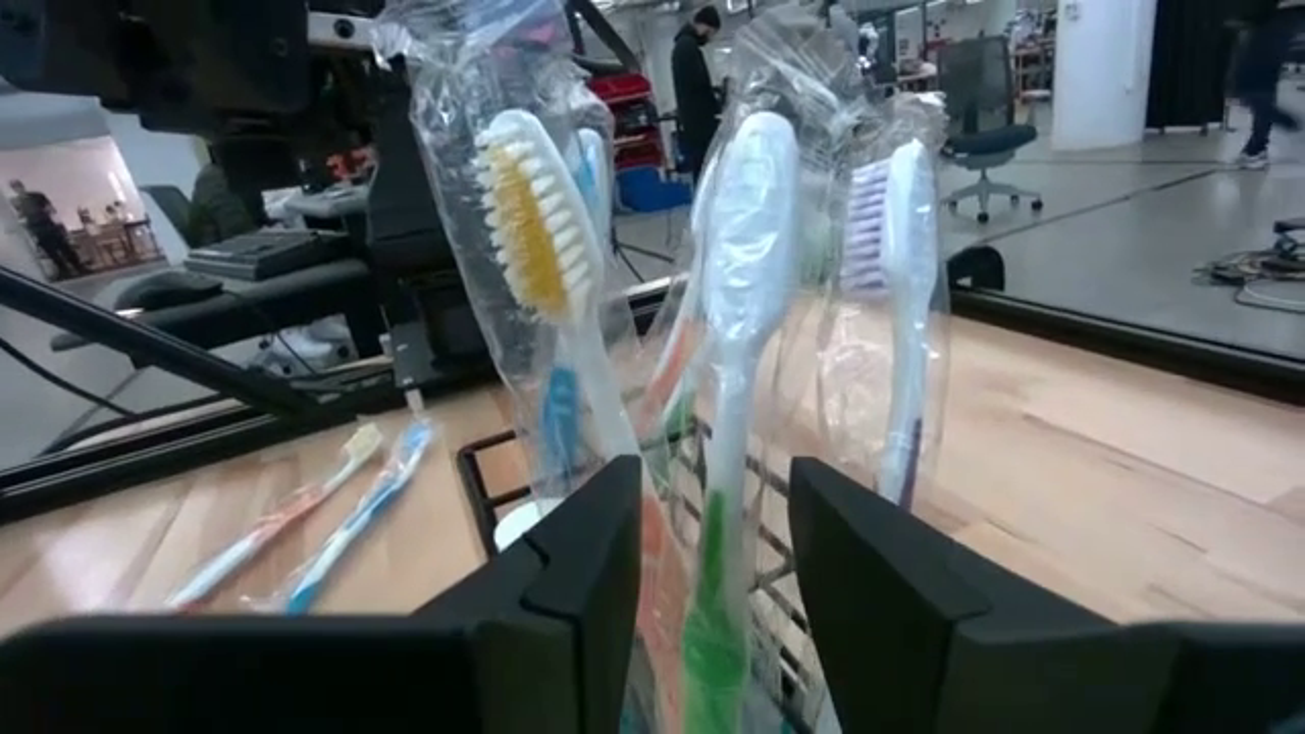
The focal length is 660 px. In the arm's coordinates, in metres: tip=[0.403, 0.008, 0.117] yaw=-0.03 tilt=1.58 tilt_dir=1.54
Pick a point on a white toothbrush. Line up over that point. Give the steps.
White toothbrush: pixel (890, 237)
Where the gripper would land: below the picture
Error right in the picture ≈ 0.041 m
Error up in the picture ≈ 0.031 m
Picture right, in the arm's axes = (cos(yaw), sin(yaw)) = (cos(-0.03), sin(-0.03)) = (1.000, -0.030)
Picture up, in the arm's axes = (-sin(yaw), cos(yaw)) = (0.030, 1.000)
Move = error right × picture right + error up × picture up = 0.041 × (1.000, -0.030) + 0.031 × (0.030, 1.000) = (0.042, 0.030) m
New position = tip + move = (0.403, 0.008) + (0.042, 0.030) = (0.445, 0.038) m
Length of the move = √(0.042² + 0.030²) = 0.052 m
Lined up already (within 0.02 m)? 0.052 ≥ 0.02, so no
